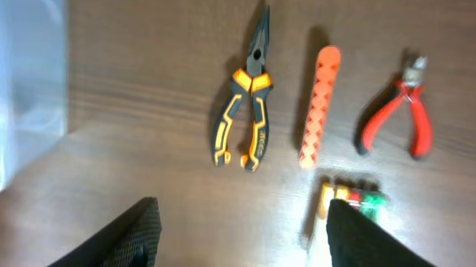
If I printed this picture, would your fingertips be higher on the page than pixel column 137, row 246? Yes.
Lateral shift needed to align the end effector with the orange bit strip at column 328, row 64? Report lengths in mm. Right by 80 mm.
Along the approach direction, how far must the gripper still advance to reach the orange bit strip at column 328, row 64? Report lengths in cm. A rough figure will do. 19 cm.
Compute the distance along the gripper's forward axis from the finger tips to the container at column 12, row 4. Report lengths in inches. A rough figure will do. 6 in.
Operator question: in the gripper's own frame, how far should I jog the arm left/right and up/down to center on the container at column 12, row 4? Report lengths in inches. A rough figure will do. Left by 7 in / up by 2 in.
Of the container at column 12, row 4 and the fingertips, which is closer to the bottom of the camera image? The fingertips.
